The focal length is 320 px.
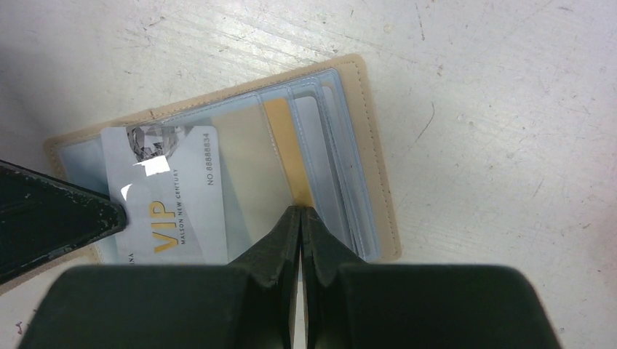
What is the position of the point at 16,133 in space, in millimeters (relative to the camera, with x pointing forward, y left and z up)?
(153, 142, 20)

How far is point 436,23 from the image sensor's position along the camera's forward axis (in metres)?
0.14

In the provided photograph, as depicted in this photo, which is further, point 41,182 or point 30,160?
point 30,160

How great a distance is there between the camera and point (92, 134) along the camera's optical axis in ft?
0.50

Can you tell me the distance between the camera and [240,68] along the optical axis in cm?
14.6

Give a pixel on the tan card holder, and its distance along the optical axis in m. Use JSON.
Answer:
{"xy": [374, 155], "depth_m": 0.155}

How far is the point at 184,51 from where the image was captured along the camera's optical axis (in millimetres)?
144

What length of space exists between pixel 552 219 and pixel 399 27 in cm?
12.7

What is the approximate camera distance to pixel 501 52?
14.4 centimetres

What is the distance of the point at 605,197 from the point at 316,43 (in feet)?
0.55

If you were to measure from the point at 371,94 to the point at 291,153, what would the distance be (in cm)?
4.7

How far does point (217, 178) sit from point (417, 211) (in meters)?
0.10

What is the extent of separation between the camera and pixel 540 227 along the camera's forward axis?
165 mm

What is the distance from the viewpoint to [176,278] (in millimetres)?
32

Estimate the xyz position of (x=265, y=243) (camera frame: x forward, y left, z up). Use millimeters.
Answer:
(95, 12, -21)

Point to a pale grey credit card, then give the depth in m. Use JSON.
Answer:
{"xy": [182, 197], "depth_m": 0.158}

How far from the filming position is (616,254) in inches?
6.66
